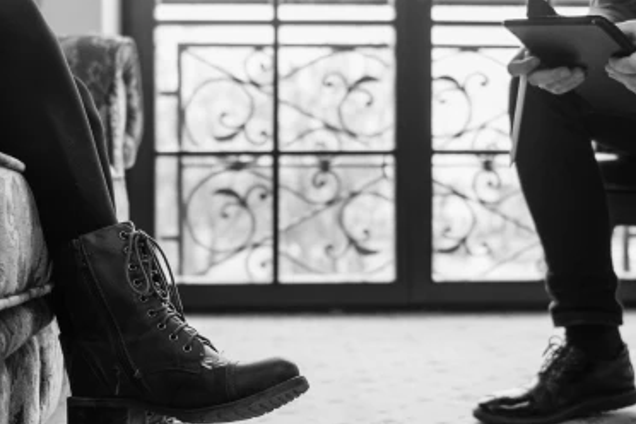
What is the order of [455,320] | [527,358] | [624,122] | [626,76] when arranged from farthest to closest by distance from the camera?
1. [455,320]
2. [527,358]
3. [624,122]
4. [626,76]

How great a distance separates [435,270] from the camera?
296cm

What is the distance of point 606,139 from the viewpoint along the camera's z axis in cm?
152

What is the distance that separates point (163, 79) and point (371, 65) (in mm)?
630

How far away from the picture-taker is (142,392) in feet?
3.10

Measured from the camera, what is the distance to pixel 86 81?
1883mm

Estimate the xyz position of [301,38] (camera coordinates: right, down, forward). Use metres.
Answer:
(-0.05, -0.52, 2.92)

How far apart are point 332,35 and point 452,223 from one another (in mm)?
680

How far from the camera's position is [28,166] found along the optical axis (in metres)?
0.95

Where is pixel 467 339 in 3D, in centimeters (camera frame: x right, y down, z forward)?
(36, 31, 235)

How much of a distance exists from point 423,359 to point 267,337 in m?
0.46

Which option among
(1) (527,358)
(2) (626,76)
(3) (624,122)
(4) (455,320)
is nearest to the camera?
(2) (626,76)

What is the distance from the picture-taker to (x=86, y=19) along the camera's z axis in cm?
258

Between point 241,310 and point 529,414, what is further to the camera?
point 241,310

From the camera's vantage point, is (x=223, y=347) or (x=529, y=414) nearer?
(x=529, y=414)

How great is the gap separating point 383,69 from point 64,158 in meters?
2.06

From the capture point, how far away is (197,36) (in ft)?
9.48

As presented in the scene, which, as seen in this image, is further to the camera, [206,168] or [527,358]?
[206,168]

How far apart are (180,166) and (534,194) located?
63.0 inches

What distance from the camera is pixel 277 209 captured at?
2.92 m

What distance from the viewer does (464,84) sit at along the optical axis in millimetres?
2954

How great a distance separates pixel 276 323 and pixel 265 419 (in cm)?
112

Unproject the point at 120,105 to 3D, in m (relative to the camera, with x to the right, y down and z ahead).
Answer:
(-0.39, -0.21, 1.92)
